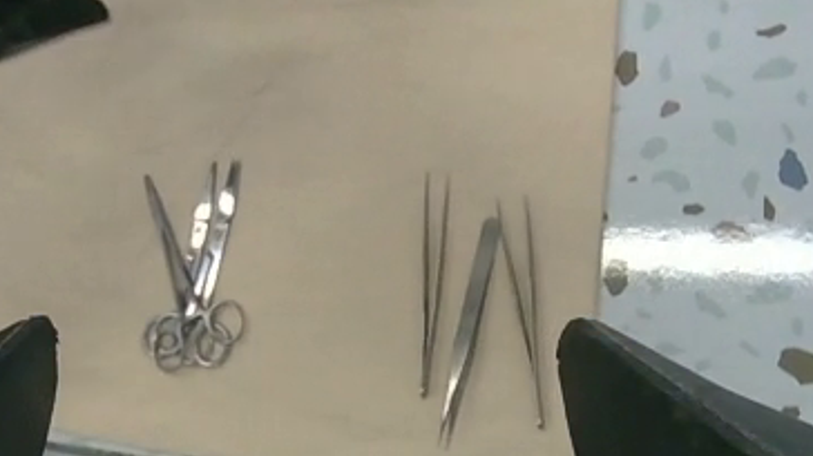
Which way must you shift to be aligned with the tan wrap sheet at (423, 27): left or right?
right
If the gripper moves 200 mm in the direction it points, is it still short of the tan wrap sheet at (423, 27), or not? Answer yes or no.
Yes
